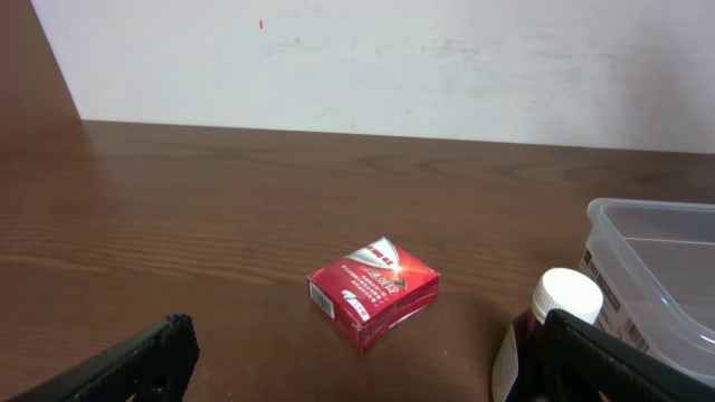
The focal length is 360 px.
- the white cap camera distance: 18 centimeters.
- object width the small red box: 9 centimeters.
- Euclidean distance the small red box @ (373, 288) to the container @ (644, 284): 18 centimeters.
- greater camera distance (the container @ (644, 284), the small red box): The small red box.
